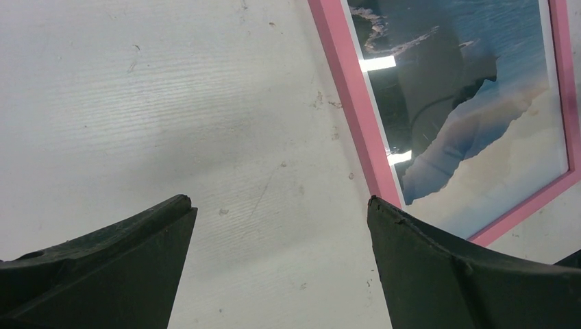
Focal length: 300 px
Distance from the surface at <254, 231> to the surface at <99, 173>? Tell me briefly. -> 14.2 cm
quick check: the surface at <357, 311> or the surface at <237, 138> closer to cam? Tell me briefly. -> The surface at <237, 138> sits closer.
I want the one farther from the camera, the surface at <99, 173> or the surface at <254, 231>. Tell me briefly. -> That would be the surface at <254, 231>.
Is the surface at <61, 131> further back in the scene than the surface at <572, 140>? -> no
Find the depth of the surface at <565, 106>. Tell me briefly. -> Maybe 41.7 cm.
The surface at <357, 311> to the surface at <572, 140>, how far? Tell me briefly. -> Looks like 40.3 cm.
